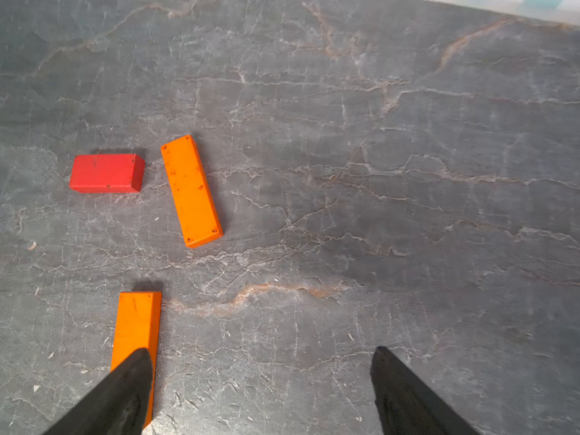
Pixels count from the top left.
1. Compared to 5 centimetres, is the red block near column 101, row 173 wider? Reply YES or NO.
NO
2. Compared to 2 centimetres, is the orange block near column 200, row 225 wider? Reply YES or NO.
YES
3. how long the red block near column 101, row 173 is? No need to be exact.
about 7 centimetres
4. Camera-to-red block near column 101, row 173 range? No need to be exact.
about 23 centimetres
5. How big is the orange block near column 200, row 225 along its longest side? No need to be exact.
about 9 centimetres
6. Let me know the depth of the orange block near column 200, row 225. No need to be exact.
about 21 centimetres
